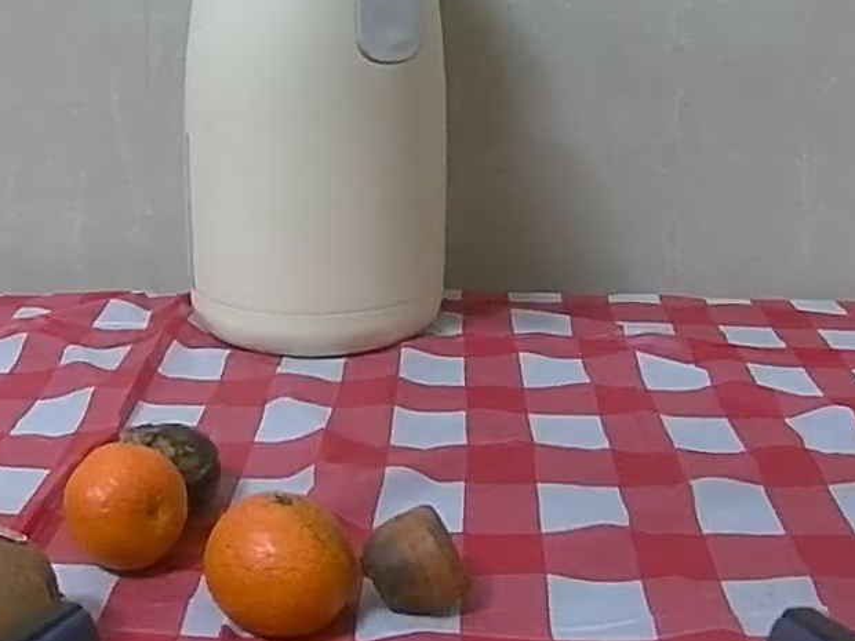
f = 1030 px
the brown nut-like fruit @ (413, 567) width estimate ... 2.6 centimeters
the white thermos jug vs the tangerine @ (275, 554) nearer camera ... The tangerine
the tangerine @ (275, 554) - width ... 4.0 centimeters
